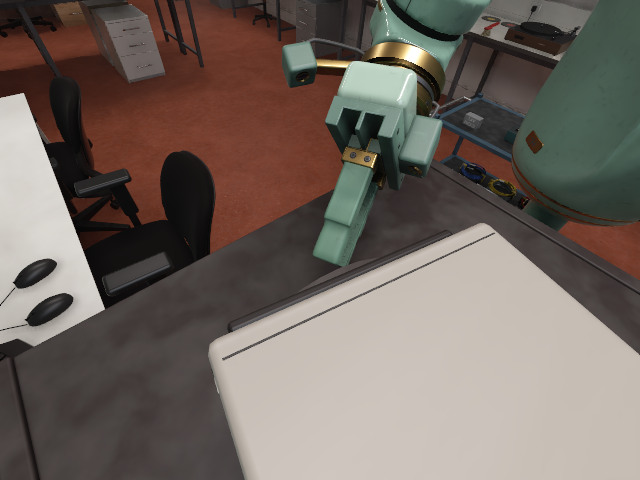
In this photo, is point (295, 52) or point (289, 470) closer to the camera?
point (289, 470)

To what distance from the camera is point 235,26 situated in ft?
16.27

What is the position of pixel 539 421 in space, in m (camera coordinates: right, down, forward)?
(0.062, 0.051, 0.087)

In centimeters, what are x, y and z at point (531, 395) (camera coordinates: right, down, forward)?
(6.3, 4.6, 9.2)

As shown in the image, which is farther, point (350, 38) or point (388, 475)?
point (350, 38)

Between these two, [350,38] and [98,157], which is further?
[350,38]

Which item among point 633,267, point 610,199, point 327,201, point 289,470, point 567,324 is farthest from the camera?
point 633,267

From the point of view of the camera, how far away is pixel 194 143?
2809mm

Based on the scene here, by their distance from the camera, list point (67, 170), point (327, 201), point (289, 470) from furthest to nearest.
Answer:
point (67, 170) > point (327, 201) > point (289, 470)

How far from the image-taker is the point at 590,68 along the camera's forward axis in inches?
21.86

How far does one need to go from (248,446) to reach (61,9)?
259.55 inches

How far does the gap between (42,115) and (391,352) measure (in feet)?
13.63

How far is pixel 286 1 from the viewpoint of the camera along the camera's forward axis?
5039 mm

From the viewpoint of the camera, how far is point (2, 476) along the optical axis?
0.20 m

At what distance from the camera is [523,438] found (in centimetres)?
8.4

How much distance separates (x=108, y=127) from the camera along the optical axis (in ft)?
9.54

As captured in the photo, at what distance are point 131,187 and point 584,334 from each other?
9.174 feet

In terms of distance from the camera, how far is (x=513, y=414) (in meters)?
0.09

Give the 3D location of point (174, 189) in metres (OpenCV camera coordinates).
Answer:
(-0.603, -0.209, 1.275)

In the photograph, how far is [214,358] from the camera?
0.10 metres

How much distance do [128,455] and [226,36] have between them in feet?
18.44

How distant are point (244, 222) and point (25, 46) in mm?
4488

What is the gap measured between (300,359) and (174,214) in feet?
4.73
